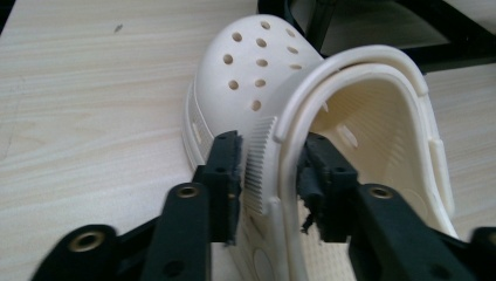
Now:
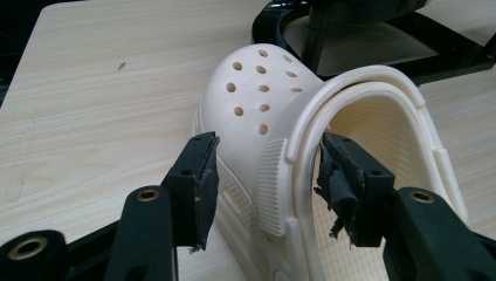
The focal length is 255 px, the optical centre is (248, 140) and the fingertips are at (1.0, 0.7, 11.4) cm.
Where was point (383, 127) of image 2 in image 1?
[380, 112]
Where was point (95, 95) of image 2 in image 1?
[88, 57]
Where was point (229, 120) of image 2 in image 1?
[223, 93]
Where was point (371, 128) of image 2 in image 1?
[369, 112]
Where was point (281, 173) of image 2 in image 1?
[268, 152]
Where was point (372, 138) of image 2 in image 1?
[368, 124]
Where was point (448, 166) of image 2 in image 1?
[442, 158]
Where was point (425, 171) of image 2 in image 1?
[418, 162]
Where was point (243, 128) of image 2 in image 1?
[237, 102]
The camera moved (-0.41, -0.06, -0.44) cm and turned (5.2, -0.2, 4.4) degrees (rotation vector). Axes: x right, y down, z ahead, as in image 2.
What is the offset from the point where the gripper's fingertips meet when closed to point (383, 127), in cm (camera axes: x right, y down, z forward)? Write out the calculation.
In image 1: (380, 112)
Lens distortion: small
Corrected for the turn = (380, 112) rotated by (-5.2, 0.2, -4.4) degrees = (378, 125)
Shift in x = 378 − 383 = -5 px, too small to triangulate
Estimated depth ≈ 13.1 cm
Right of the camera = (x − centre x) × depth ÷ focal length = (383 − 248) × 13.1 ÷ 255 = 6.9 cm
Down from the camera = (y − centre y) × depth ÷ focal length = (127 − 140) × 13.1 ÷ 255 = -0.7 cm
From the fingertips = (right, down, depth) − fingertips = (6.9, -0.7, 13.1) − (1.0, 0.7, 11.4) = (5.9, -1.4, 1.7) cm
Between the fingers? no
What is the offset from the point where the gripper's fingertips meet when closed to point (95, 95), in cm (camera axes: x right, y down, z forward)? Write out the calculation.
In image 1: (88, 57)
Lens distortion: small
Corrected for the turn = (88, 57) rotated by (-5.2, 0.2, -4.4) degrees = (88, 94)
Shift in x = 88 − 95 = -7 px, too small to triangulate
Estimated depth ≈ 25.7 cm
Right of the camera ≈ -15.6 cm
Down from the camera ≈ -4.6 cm
From the fingertips = (right, down, depth) − fingertips = (-15.6, -4.6, 25.7) − (1.0, 0.7, 11.4) = (-16.6, -5.3, 14.3) cm
Between the fingers? no
